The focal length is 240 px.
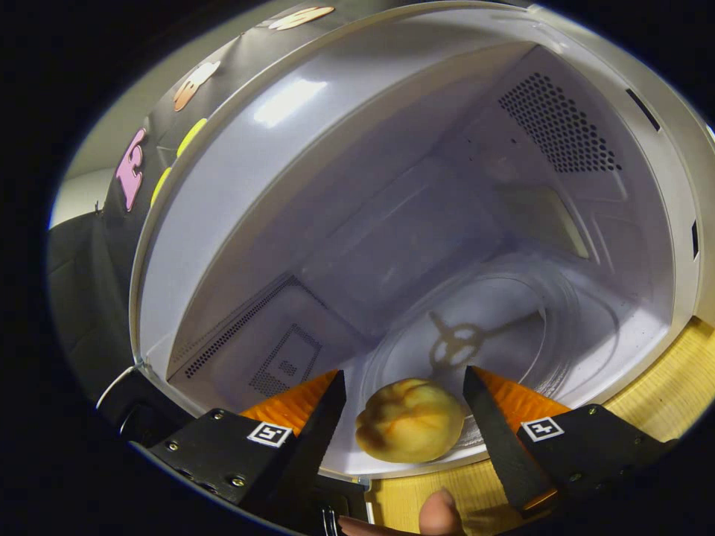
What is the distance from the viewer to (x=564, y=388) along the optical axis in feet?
0.27

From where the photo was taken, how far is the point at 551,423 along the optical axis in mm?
48

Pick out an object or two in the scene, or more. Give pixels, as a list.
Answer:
- light wooden table (710, 357)
- clear glass turntable (553, 327)
- open microwave door (208, 189)
- perforated vent panel (247, 334)
- rounded yellowish bun (408, 419)

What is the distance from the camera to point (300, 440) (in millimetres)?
71

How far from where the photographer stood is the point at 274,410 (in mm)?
93

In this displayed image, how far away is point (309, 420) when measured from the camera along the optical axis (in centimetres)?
8.6

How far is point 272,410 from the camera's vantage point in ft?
0.30

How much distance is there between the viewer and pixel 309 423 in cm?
8.4

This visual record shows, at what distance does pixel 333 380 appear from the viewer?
0.429 feet
